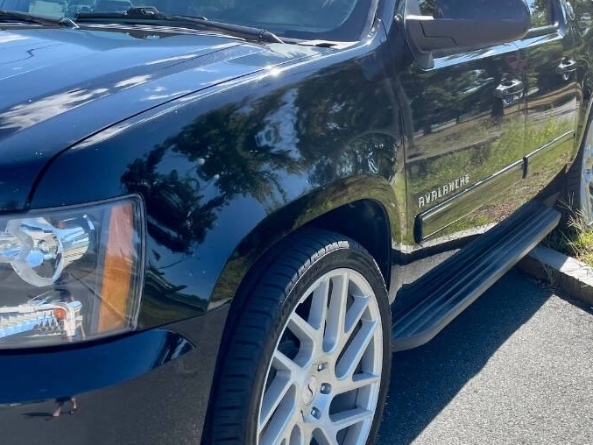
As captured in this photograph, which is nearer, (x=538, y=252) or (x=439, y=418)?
(x=439, y=418)

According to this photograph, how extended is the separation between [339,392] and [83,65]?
113cm

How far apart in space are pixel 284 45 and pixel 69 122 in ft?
3.16

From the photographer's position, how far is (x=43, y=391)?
1.65 meters

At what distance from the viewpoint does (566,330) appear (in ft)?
13.4

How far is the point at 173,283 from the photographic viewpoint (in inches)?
71.5

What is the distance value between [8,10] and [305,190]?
1.83 metres

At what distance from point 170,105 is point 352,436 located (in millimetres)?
1167

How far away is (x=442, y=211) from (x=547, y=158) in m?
1.43

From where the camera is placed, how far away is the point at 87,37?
2711 mm

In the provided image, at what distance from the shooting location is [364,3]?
9.27 feet

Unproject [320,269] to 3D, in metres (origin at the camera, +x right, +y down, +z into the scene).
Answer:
(0.06, 0.12, 2.21)

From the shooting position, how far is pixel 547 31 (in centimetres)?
423

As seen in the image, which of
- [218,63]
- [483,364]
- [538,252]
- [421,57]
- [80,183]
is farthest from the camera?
[538,252]

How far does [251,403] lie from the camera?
198 cm

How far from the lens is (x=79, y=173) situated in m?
1.75

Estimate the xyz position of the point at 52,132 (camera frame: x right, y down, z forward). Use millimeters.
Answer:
(-502, -185, 1820)

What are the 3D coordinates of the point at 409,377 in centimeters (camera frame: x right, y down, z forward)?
(47, 64, 351)

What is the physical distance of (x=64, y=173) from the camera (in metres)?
1.74

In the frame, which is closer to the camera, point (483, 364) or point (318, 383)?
point (318, 383)

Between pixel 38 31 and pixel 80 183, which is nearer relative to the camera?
pixel 80 183

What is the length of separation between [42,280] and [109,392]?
26cm

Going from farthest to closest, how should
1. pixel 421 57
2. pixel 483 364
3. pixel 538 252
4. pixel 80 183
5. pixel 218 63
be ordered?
pixel 538 252 → pixel 483 364 → pixel 421 57 → pixel 218 63 → pixel 80 183
